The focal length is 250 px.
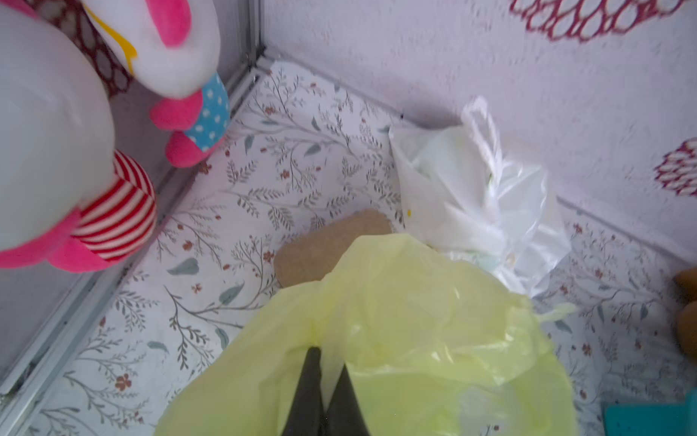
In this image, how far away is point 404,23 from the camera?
360 mm

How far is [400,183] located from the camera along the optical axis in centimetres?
36.4

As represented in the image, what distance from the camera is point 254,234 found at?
0.310 metres

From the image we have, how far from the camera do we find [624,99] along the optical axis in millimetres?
368

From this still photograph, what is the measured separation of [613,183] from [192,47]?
661 mm

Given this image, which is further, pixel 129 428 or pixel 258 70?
pixel 258 70

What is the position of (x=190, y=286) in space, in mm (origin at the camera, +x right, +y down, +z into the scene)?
(-179, 72, 274)

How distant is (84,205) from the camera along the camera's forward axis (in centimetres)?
16.6

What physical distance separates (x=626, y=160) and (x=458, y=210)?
36.9 cm

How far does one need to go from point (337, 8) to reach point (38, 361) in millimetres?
527

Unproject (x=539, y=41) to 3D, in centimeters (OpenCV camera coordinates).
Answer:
(24.1, -21.0, 33.8)

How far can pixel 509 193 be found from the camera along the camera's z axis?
0.292 m

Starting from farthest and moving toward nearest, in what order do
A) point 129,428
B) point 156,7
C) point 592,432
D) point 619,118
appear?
point 619,118 > point 592,432 > point 129,428 > point 156,7

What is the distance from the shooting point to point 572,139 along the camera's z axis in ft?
1.426

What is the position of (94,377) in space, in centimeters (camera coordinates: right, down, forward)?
(-24.9, 14.7, 22.9)

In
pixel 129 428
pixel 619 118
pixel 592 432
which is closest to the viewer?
pixel 129 428

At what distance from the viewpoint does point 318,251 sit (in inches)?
11.29

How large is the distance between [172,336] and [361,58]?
44.8 cm

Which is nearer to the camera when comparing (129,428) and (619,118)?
(129,428)

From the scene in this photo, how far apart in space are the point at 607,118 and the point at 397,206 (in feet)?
1.072

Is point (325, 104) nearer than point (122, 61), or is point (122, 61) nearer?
point (122, 61)

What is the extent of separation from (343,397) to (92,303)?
1.065 ft

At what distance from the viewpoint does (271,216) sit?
322 mm
